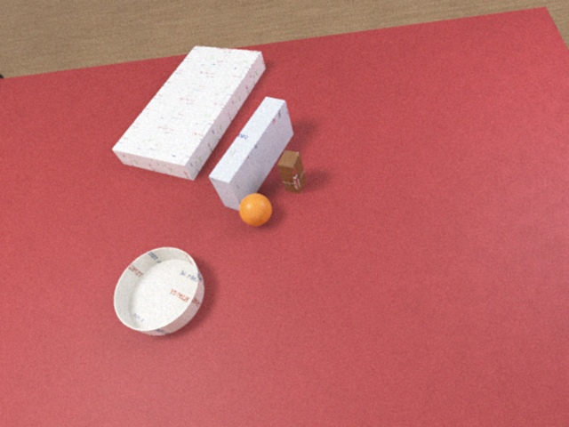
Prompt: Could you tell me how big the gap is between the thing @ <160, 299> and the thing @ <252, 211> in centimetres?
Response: 7.6

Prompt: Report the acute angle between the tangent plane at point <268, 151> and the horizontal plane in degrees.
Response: 90

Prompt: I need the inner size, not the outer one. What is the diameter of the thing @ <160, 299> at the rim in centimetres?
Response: 9.8

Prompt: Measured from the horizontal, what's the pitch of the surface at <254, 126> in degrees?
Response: 0

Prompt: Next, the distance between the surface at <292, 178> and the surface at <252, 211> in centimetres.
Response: 6.7

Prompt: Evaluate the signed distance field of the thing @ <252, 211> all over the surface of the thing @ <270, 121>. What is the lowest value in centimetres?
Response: 0.5

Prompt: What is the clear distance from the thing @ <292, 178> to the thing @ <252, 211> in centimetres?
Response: 3.2

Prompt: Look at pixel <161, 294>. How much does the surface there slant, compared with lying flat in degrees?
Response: 0

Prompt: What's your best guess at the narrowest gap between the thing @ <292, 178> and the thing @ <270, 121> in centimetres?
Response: 3.5

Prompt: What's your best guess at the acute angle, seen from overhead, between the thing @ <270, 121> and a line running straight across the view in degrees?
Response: 62

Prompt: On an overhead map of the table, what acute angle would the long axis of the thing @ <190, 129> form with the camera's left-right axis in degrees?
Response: 67

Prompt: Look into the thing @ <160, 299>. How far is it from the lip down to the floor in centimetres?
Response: 2.5

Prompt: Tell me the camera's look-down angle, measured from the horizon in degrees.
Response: 54

